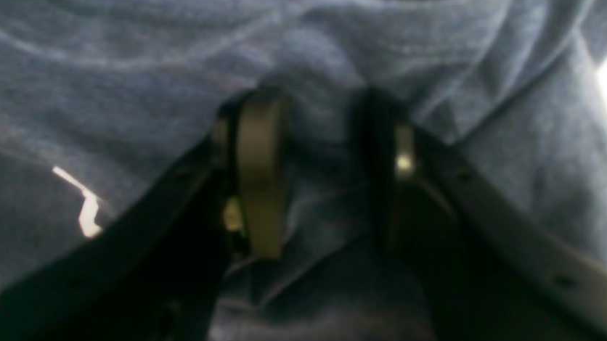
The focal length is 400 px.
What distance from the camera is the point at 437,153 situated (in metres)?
0.089

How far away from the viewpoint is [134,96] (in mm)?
116

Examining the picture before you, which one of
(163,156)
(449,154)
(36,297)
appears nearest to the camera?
(36,297)

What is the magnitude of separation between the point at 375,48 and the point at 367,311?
73mm

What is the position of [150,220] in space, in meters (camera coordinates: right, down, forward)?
(-0.027, 0.009, 0.074)

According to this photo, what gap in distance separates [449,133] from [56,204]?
5.01 inches

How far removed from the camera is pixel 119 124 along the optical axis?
12.2cm

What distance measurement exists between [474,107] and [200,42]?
3.01 inches

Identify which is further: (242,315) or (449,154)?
(242,315)

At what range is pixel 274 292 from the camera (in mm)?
121

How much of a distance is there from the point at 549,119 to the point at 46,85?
0.460 ft

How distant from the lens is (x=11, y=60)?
0.389 ft

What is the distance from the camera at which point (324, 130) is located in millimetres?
113

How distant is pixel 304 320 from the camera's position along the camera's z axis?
0.122 meters

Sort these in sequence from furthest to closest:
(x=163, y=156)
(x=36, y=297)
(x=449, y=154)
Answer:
(x=163, y=156), (x=449, y=154), (x=36, y=297)

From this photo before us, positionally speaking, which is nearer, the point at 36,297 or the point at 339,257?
the point at 36,297

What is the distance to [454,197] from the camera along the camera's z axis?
0.075 metres

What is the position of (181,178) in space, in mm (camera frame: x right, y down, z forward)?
(-26, 1, 87)

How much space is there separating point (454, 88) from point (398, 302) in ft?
0.201

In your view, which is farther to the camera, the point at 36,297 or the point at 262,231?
the point at 262,231

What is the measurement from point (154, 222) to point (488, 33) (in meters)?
0.086

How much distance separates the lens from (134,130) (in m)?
0.121

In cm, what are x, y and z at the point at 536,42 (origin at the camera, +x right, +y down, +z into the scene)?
(5.9, -3.2, 9.5)
